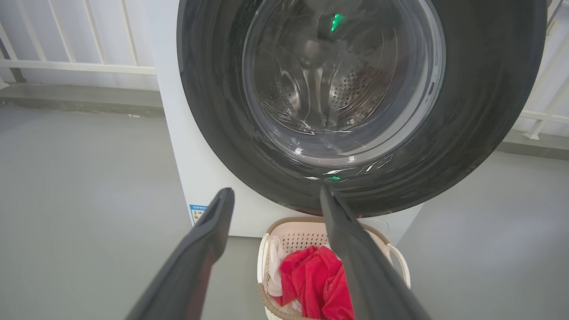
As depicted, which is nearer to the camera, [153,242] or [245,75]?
[245,75]

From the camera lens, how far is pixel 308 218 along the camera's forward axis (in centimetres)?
56.7

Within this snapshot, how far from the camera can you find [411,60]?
15.06 inches

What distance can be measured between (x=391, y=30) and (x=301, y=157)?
28.5cm

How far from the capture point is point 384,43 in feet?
1.256

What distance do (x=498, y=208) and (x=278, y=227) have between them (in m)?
1.152

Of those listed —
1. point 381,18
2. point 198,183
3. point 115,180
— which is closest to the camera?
point 381,18

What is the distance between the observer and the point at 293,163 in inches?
19.08

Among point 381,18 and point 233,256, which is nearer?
point 381,18

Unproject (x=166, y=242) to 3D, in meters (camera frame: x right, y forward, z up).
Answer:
(-0.329, 0.611, -0.206)

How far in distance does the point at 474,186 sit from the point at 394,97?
1096mm

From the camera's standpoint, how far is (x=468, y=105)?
1.144ft

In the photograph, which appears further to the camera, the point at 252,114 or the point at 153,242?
the point at 153,242

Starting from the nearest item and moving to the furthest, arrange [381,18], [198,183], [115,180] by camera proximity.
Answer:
1. [381,18]
2. [198,183]
3. [115,180]

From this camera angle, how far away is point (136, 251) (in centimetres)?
57.5

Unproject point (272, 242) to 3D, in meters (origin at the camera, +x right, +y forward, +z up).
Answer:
(-0.025, 0.524, -0.176)

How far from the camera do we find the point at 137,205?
0.696 metres

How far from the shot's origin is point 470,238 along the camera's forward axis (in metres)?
0.822

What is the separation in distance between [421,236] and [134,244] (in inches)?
37.07

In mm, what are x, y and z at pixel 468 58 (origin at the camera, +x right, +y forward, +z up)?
(292, 328, 174)

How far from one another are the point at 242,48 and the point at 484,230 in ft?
3.746

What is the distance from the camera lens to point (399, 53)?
15.16 inches

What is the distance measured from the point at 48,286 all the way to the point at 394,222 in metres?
0.851
